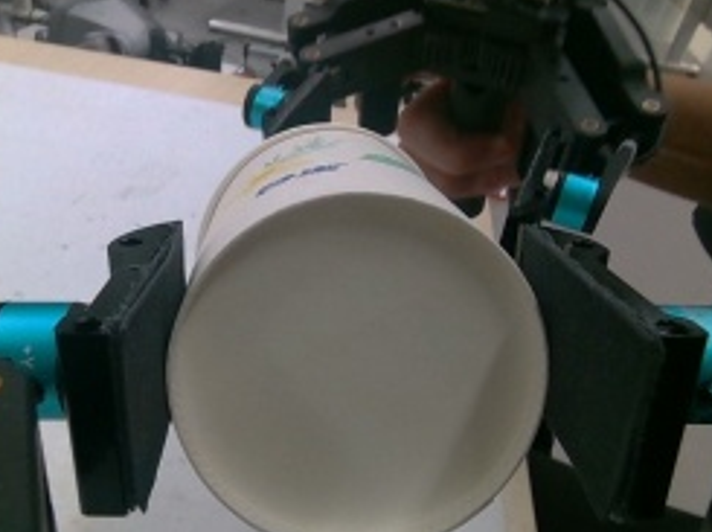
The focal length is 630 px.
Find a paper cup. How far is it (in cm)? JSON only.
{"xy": [358, 344], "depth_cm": 8.6}
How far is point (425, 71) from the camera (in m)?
0.231
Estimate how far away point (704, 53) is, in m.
3.054
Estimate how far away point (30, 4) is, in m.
2.567
